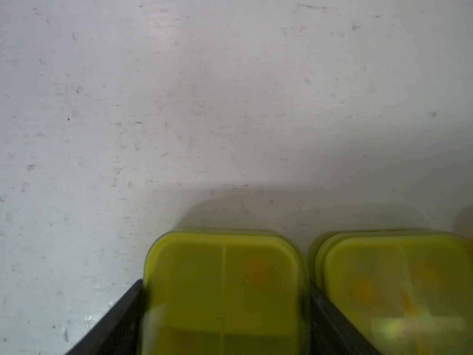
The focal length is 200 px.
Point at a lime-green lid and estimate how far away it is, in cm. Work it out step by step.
Location: (226, 285)
Edges: (147, 293), (307, 293)
Size in the image = 307 - 147 = 160 px
True size ≈ 6.7 cm
Distance = focal length * true size / size in the image = 200 * 6.7 / 160 = 8.4 cm
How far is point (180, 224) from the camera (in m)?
0.108
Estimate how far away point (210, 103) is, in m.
0.116
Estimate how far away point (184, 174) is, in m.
0.111
